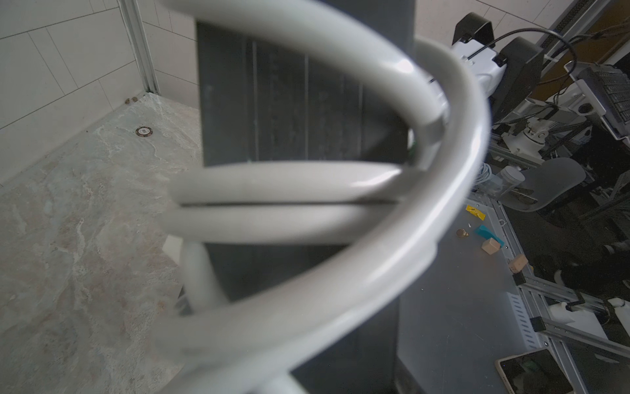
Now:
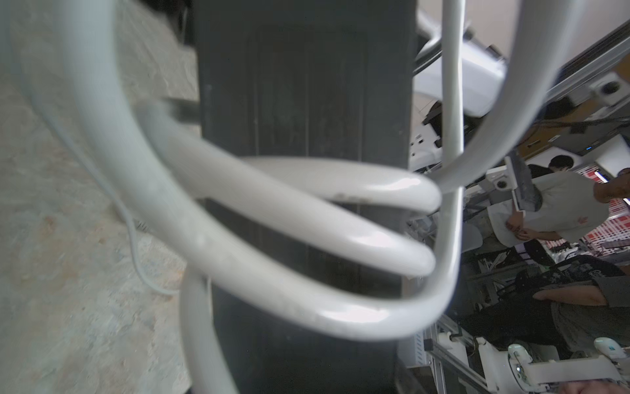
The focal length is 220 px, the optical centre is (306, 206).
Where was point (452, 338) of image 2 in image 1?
[571, 307]
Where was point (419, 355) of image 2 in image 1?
[529, 338]
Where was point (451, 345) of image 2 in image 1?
[571, 317]
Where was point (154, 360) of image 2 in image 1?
out of view
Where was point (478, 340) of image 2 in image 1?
[612, 302]
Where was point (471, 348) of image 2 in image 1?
[604, 314]
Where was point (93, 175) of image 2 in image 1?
[179, 260]
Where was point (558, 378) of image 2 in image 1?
out of view
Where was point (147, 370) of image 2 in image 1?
out of view
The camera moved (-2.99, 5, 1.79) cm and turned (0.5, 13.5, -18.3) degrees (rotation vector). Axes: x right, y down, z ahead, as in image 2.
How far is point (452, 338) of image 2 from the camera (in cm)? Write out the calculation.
Same point in image 1: (571, 307)
Lens distortion: small, but non-square pixels can throw off triangulation
Estimated depth ≈ 69.2 cm
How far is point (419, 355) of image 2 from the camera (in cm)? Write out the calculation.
Same point in image 1: (529, 338)
Lens distortion: small, but non-square pixels can throw off triangulation
Estimated depth ≈ 60.3 cm
